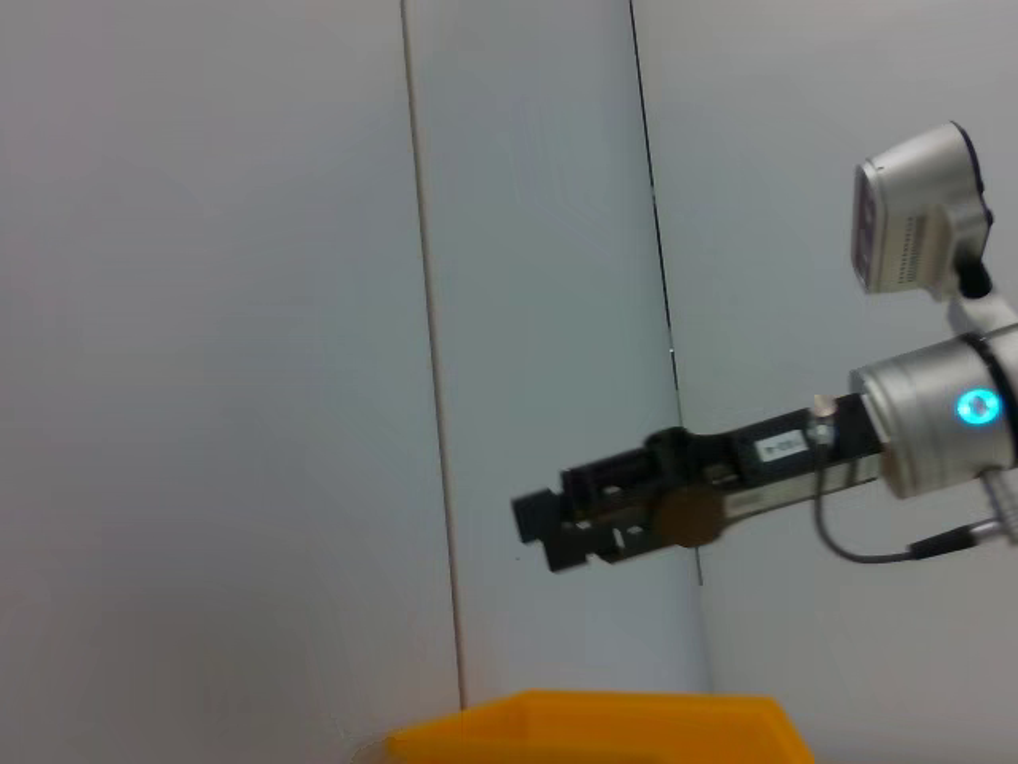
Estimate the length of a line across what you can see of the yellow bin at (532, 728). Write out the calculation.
Actual size: about 21.9 cm
Edge pixels: (419, 727), (792, 727)
Size in pixels = 792 - 419 = 373 px
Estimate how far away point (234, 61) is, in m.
0.571
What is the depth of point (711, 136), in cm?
100.2
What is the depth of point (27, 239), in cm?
45.6
